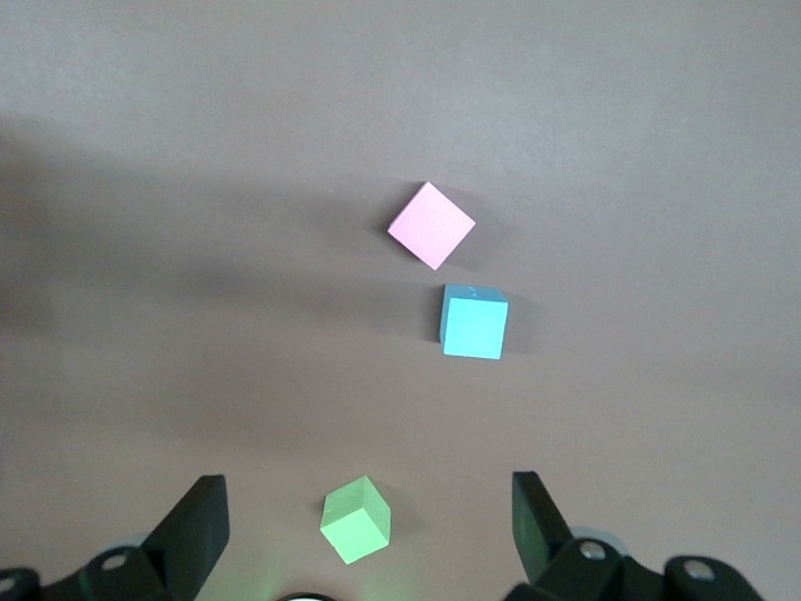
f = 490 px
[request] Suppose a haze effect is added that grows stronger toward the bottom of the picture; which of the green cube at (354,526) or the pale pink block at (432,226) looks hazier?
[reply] the green cube
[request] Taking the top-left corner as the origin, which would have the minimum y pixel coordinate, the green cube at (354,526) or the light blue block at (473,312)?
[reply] the light blue block
